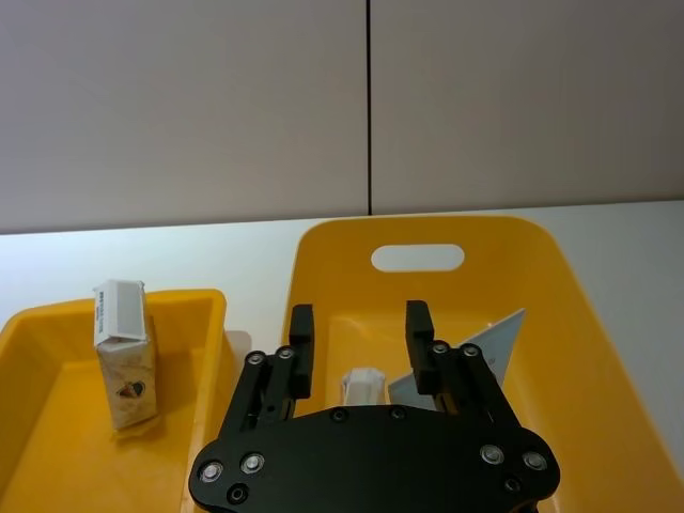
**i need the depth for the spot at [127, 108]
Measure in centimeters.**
44 cm

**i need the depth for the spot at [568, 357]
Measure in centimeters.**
31 cm

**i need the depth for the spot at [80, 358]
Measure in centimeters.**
39 cm

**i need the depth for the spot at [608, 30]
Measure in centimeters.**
37 cm

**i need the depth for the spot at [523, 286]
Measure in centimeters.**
37 cm

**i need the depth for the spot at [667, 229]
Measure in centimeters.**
52 cm

